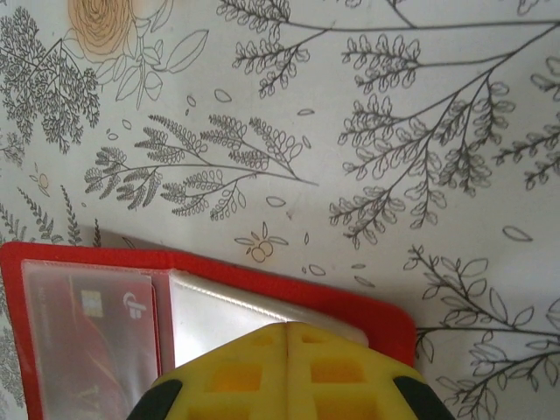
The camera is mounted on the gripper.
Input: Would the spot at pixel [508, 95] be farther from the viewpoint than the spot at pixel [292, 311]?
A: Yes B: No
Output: B: No
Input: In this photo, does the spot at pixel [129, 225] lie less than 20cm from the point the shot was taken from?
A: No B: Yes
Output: B: Yes
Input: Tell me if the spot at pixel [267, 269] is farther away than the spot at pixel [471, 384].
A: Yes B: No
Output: A: Yes
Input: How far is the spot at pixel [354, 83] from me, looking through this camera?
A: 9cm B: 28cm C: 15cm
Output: A: 9cm
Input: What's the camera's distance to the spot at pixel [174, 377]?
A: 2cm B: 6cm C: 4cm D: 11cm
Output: B: 6cm
